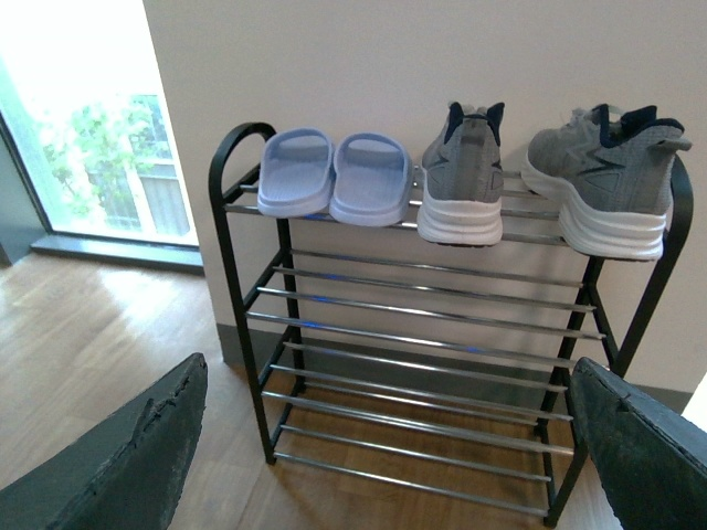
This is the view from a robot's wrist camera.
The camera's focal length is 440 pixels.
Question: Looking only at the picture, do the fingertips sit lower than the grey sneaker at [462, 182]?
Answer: Yes.

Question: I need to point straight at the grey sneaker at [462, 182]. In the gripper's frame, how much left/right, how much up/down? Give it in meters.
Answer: Move 0.096 m right and 0.070 m down.

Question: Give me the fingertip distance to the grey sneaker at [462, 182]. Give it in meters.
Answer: My estimate: 0.356 m.

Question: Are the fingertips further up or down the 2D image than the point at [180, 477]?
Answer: The fingertips are further up in the 2D image.

